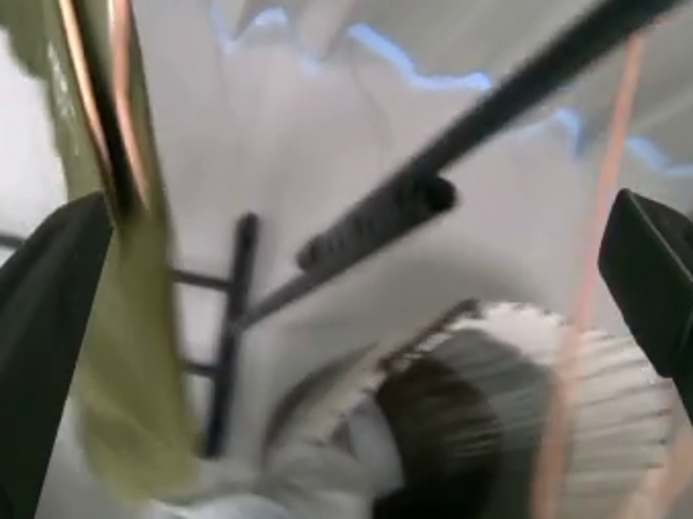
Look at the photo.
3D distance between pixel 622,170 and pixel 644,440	3 feet.
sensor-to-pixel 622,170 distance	5 feet.
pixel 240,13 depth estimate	4 feet.
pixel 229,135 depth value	4 feet.
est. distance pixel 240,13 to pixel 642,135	3 feet.
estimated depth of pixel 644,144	5 feet.
